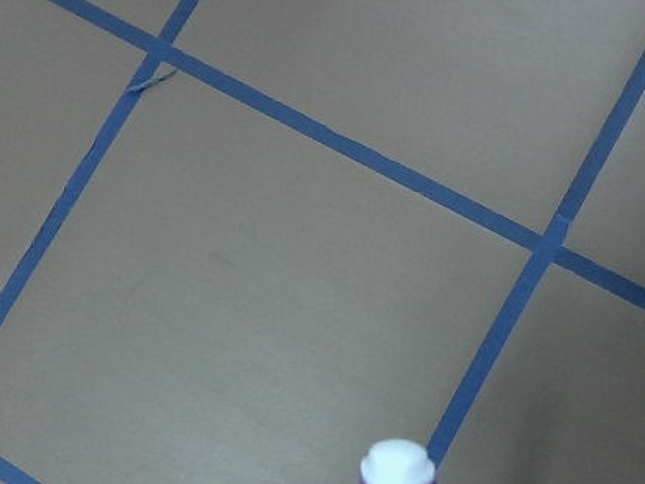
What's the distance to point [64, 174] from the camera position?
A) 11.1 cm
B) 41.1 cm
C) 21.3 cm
B)
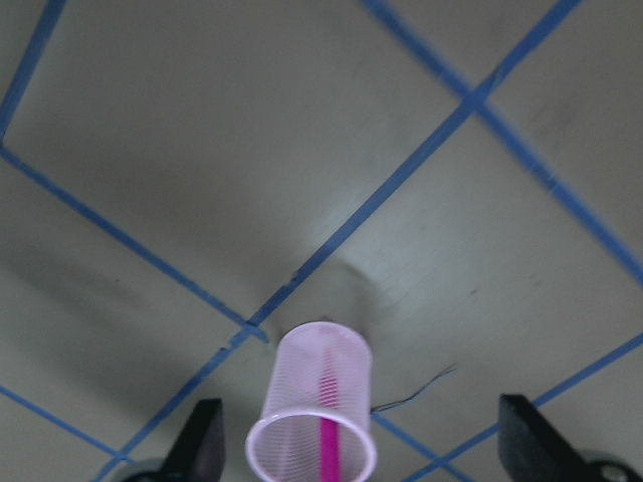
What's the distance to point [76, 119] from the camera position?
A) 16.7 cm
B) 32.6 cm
B)
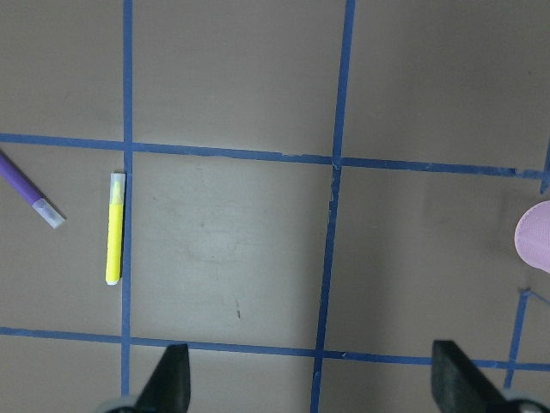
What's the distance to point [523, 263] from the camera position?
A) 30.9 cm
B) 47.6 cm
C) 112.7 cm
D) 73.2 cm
B)
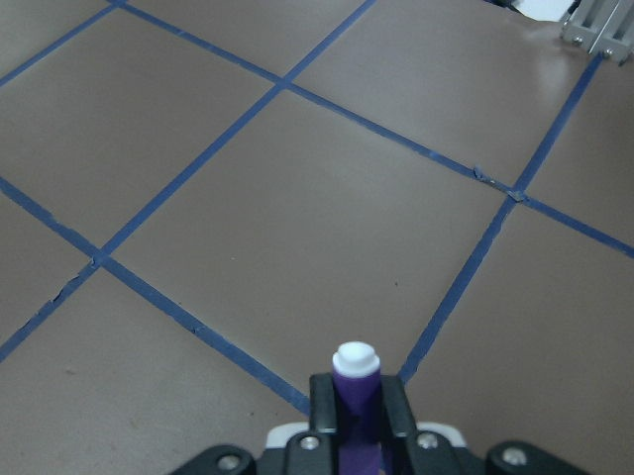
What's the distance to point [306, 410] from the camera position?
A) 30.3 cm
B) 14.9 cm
A)
